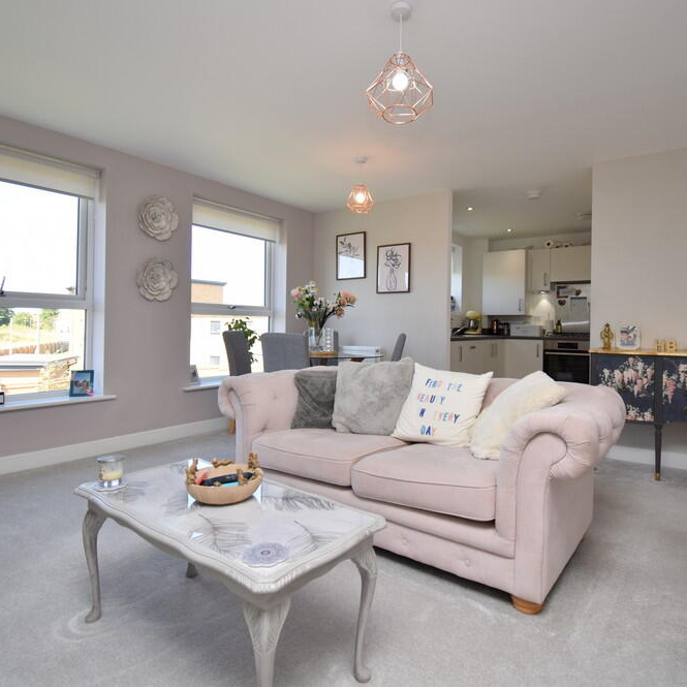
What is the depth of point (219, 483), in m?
1.352
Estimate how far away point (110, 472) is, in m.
1.428
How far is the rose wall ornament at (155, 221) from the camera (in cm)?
372.9
